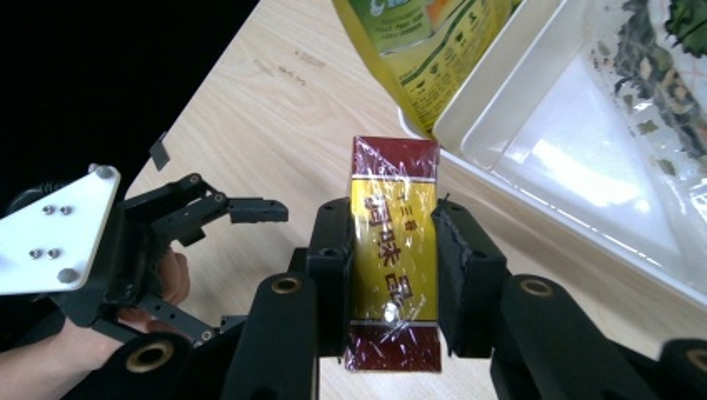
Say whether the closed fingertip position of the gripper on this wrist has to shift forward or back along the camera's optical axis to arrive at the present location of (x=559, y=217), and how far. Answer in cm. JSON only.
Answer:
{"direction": "forward", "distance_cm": 8.4}

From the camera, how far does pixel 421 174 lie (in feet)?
0.341

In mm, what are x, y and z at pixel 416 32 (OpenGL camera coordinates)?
(30, 81, -175)

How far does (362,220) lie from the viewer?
9.9 centimetres

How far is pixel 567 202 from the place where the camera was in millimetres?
231

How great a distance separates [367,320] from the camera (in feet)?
0.301

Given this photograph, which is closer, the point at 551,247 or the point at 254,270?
the point at 551,247

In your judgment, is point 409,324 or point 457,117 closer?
point 409,324

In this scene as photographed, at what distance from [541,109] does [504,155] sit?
0.134 feet

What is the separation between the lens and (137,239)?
0.733ft

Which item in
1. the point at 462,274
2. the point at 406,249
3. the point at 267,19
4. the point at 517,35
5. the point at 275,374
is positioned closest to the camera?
the point at 275,374

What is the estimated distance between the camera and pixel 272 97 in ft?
1.295

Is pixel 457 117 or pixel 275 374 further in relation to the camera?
pixel 457 117

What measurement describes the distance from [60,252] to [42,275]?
0.040 ft

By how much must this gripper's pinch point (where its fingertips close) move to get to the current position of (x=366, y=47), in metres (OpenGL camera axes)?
(-0.003, 0.074, -0.047)

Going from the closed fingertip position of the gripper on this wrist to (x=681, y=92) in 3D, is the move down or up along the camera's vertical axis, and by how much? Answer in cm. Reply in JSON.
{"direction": "up", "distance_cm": 5.7}

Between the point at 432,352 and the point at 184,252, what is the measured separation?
0.368 m

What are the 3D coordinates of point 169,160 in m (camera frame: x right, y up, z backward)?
(-0.232, 0.049, -0.454)

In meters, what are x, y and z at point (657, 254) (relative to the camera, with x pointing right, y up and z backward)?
(0.170, -0.030, -0.201)

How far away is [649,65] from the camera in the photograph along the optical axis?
0.183 metres

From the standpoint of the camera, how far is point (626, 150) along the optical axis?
0.730 feet

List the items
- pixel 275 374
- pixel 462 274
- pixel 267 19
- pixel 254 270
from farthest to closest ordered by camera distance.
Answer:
pixel 267 19 > pixel 254 270 > pixel 462 274 > pixel 275 374

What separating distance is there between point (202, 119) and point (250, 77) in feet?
0.272

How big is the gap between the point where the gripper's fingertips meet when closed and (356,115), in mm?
237

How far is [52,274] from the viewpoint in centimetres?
16.9

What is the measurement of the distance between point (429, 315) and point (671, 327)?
0.605ft

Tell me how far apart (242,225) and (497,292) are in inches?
12.68
